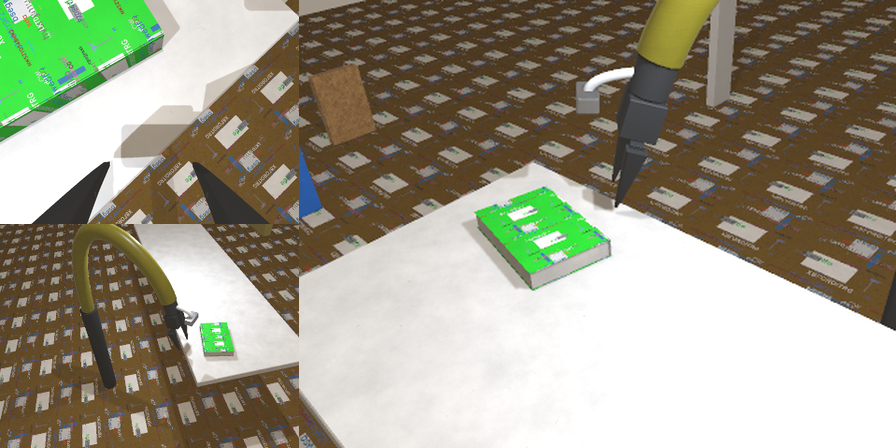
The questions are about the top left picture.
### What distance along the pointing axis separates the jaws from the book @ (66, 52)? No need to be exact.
1 centimeter

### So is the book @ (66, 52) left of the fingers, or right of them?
left

